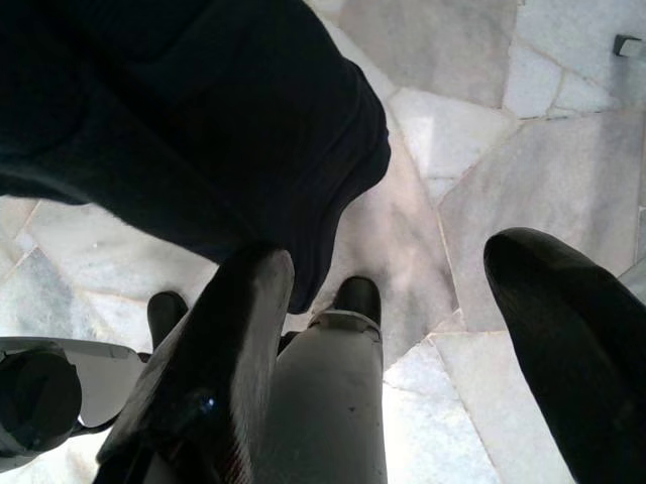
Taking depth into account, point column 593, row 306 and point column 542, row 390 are 24 mm apart.
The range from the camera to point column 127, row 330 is 656 mm.
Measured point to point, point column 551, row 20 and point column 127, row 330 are 792 mm apart.
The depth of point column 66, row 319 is 666 mm.
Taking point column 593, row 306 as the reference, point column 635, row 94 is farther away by 501 mm.
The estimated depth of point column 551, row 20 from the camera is 570 mm.
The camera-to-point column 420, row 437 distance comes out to 624 mm.
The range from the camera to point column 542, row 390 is 80 mm.
